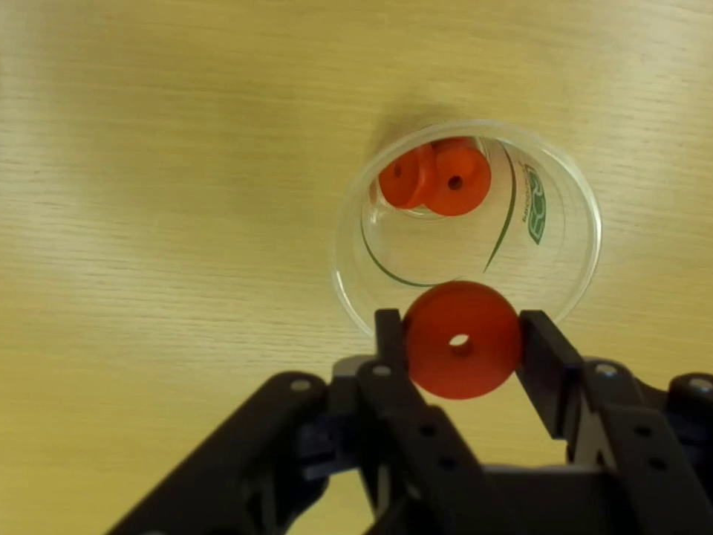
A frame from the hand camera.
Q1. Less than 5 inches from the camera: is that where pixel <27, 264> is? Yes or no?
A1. No

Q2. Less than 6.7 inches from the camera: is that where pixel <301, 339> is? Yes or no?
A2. No

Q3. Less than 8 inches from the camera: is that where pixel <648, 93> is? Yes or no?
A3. No

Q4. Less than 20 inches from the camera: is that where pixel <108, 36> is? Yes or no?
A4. Yes

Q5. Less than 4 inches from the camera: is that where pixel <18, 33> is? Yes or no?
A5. No

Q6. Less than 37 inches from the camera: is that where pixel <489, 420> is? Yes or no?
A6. Yes

